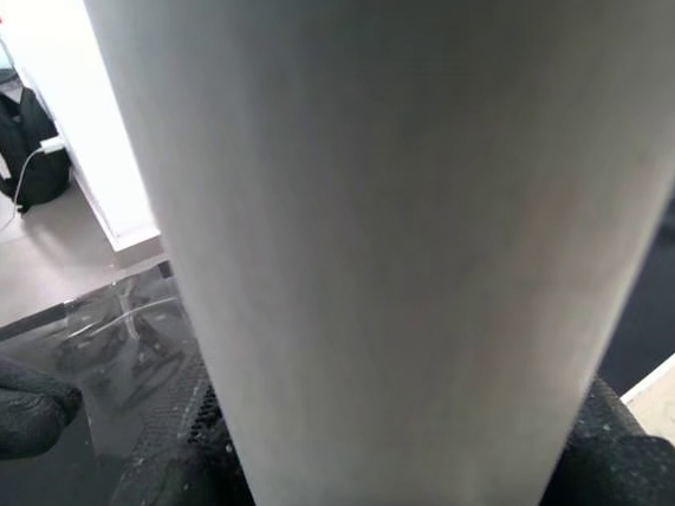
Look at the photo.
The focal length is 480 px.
point (189, 72) depth estimate - 3.8 cm
range to the leg @ (389, 242) - 4.3 cm
viewer distance to point (320, 124) - 3.9 cm
farthest of point (634, 441) and point (664, 369) - point (664, 369)
